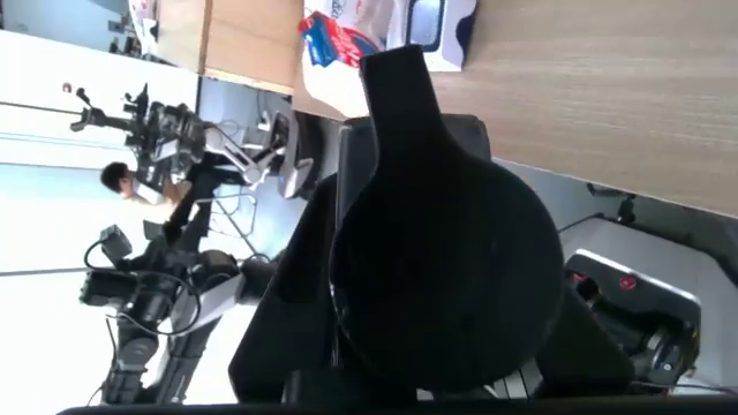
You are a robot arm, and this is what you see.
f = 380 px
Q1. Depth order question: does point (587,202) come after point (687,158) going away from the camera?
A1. Yes

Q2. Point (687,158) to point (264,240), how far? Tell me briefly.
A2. approx 3134mm

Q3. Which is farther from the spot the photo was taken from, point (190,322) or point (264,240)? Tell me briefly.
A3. Looks like point (264,240).

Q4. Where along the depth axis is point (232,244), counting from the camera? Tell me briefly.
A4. It's roughly 3582mm from the lens.

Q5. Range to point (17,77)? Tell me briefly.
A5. Maybe 4035mm.

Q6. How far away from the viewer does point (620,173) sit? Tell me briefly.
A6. Roughly 404mm.

